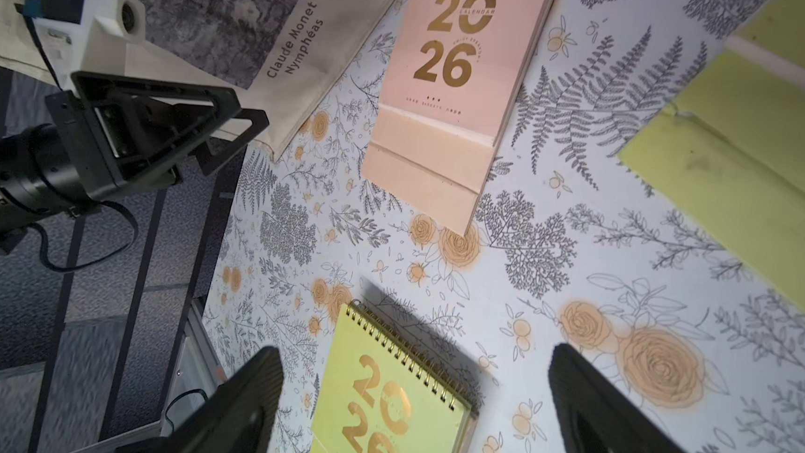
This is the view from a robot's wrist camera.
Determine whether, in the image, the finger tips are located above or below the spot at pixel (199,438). The finger tips appear above the spot at pixel (199,438) in the image.
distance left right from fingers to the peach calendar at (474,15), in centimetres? Probably 5.3 centimetres right.
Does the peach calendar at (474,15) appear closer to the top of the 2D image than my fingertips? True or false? True.
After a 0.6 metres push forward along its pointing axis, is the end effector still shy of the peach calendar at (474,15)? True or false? False
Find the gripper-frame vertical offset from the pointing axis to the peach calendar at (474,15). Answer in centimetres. Shift 8.7 centimetres up.
